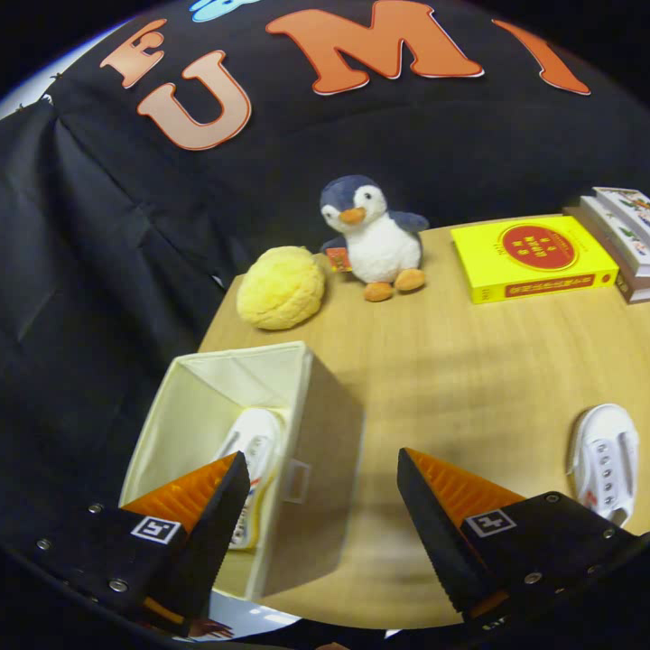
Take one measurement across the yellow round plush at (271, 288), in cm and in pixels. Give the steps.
Physical span ≈ 14.8 cm
Opposite edges: (237, 288), (326, 288)
Span in the image = 326 - 237 = 89 px
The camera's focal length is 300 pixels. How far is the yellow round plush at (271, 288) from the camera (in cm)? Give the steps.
Depth = focal length · physical span / span in the image = 300 · 14.8 / 89 = 49.9 cm
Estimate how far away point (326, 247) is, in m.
0.480
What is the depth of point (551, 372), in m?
0.279
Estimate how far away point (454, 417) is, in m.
0.311
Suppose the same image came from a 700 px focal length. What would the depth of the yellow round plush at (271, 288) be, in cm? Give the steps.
Depth = focal length · physical span / span in the image = 700 · 14.8 / 89 = 116.4 cm
